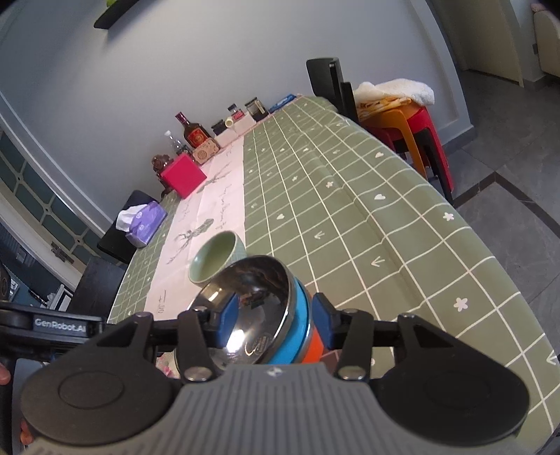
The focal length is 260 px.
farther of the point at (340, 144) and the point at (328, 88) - The point at (328, 88)
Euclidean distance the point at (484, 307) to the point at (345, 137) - 42 cm
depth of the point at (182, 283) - 49 cm
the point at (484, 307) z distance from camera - 16 cm
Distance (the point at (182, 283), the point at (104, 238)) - 61 cm
